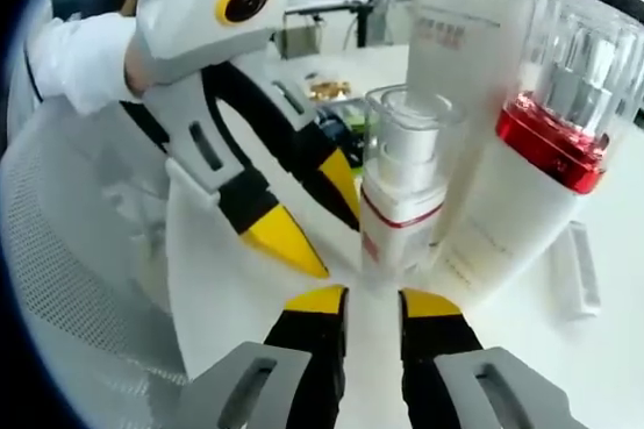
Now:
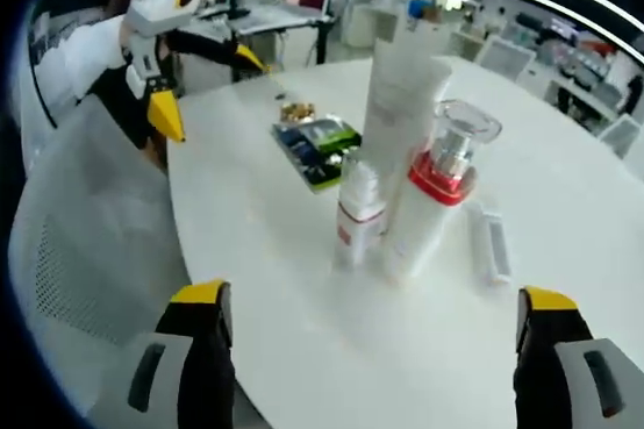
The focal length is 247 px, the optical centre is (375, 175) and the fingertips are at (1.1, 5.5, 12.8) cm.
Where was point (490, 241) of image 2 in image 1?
[575, 257]
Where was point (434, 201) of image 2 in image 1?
[545, 176]
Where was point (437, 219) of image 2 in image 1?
[549, 211]
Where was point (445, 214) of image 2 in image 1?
[567, 203]
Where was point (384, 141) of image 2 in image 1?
[442, 75]
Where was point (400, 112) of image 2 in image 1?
[469, 23]
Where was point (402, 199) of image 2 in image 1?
[478, 181]
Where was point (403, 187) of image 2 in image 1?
[481, 157]
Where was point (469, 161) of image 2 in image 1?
[608, 93]
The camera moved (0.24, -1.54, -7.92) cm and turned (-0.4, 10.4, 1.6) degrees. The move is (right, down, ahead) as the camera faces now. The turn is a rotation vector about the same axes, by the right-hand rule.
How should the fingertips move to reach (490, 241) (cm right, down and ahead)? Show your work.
In image 1: (575, 257)
Lens distortion: too large to triangulate
Depth by eye ≈ 23.9 cm
Right of the camera ≈ 12.4 cm
Down from the camera ≈ 7.2 cm
From the fingertips = (right, down, depth) − fingertips = (12.4, 7.2, 23.9) − (1.1, 5.5, 12.8) = (11.3, 1.7, 11.1) cm
Between the fingers? no
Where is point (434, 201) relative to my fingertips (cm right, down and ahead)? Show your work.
In image 1: (545, 176)
Lens distortion: too large to triangulate
Depth by eye ≈ 14.2 cm
Right of the camera ≈ 3.5 cm
Down from the camera ≈ 1.6 cm
From the fingertips = (right, down, depth) − fingertips = (3.5, 1.6, 14.2) − (1.1, 5.5, 12.8) = (2.4, -3.9, 1.4) cm
Between the fingers? no
